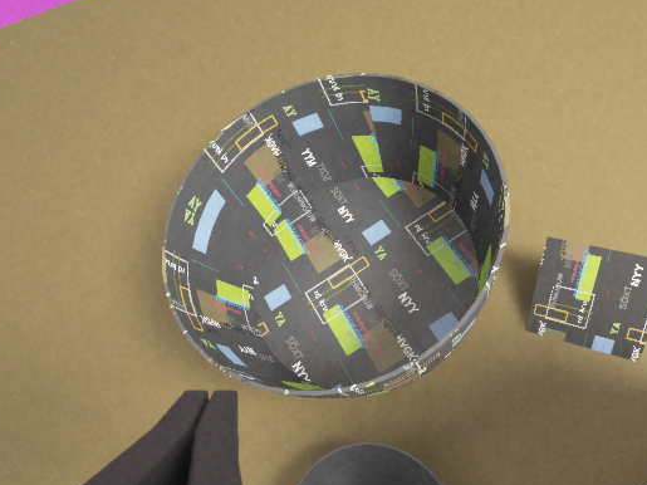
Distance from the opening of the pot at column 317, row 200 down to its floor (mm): 118 millimetres
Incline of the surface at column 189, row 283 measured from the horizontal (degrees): 81°
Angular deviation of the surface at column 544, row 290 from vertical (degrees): 48°
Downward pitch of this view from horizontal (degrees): 59°
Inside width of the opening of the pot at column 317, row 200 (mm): 252 millimetres
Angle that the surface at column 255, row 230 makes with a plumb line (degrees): 13°
